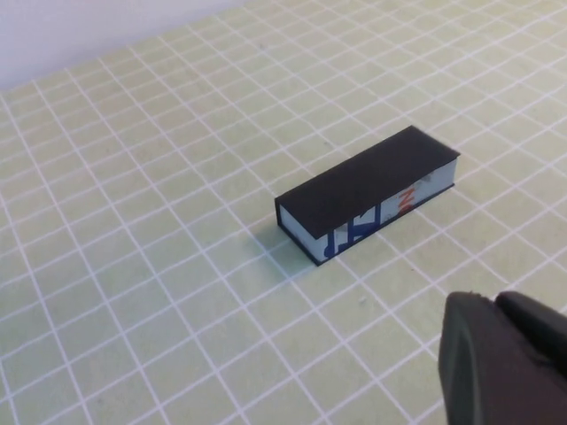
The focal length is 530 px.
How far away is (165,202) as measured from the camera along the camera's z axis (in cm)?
56.1

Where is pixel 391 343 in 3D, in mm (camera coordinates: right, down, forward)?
(86, 96, 416)

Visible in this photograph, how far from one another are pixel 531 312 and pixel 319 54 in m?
0.667

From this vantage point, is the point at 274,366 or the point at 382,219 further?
the point at 382,219

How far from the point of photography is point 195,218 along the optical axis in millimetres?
539

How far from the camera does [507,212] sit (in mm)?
493

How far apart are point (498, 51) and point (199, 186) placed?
407 millimetres

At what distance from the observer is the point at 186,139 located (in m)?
0.631

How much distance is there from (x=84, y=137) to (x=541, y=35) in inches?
23.02

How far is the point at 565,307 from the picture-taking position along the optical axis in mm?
421

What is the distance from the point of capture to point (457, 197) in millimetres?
514

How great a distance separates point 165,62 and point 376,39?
0.294 metres

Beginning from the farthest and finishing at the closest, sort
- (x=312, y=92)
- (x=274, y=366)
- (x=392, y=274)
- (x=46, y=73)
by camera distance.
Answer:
(x=46, y=73)
(x=312, y=92)
(x=392, y=274)
(x=274, y=366)

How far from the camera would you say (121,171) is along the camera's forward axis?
0.605 m

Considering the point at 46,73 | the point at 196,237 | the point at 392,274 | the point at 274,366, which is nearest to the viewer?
the point at 274,366

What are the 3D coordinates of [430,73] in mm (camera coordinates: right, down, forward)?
(182, -179, 655)

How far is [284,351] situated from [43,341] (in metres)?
0.208

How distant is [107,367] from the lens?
435 mm

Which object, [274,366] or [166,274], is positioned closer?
[274,366]

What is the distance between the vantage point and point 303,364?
16.28 inches

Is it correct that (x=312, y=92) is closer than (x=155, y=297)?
No

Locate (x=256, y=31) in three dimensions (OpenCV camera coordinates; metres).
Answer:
(-0.035, -0.277, 0.786)

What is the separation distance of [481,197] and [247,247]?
22.6cm
